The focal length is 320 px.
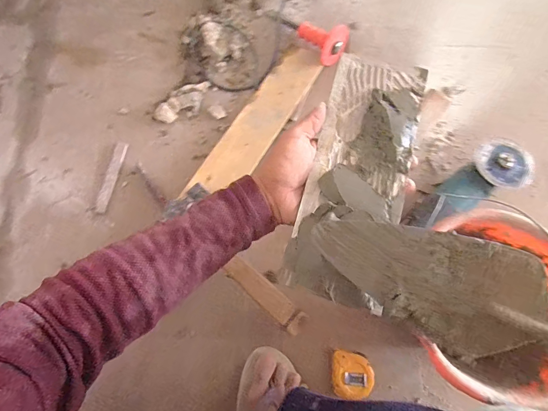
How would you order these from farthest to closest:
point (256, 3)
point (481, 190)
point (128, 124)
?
1. point (256, 3)
2. point (128, 124)
3. point (481, 190)

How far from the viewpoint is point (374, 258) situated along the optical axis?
0.245m

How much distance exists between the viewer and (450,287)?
236 mm

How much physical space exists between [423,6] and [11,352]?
36.86 inches

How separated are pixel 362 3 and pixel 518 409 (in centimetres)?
79.8

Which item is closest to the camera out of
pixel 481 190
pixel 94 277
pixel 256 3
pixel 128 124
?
pixel 94 277

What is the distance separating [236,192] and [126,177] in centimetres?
37.6

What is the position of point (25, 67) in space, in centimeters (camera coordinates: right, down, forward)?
(-51.6, -28.6, 64.8)

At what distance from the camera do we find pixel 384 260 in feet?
0.798

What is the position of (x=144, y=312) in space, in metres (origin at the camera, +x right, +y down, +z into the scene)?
(-0.111, 0.092, 0.268)

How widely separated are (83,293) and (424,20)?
0.855 metres

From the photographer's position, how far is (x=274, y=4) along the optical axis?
2.349 ft

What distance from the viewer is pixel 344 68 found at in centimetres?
34.8

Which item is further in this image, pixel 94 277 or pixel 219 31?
pixel 219 31

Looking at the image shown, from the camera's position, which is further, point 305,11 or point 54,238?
point 305,11

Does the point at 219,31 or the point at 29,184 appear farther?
the point at 219,31

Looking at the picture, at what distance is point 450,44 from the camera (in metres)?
0.710

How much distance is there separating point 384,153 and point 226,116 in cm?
40.3

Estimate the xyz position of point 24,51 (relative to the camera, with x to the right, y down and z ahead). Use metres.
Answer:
(-0.525, -0.324, 0.659)

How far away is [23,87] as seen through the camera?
63.2 centimetres

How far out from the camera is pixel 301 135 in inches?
12.01

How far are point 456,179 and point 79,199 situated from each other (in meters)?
0.697

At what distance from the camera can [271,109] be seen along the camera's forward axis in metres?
0.632
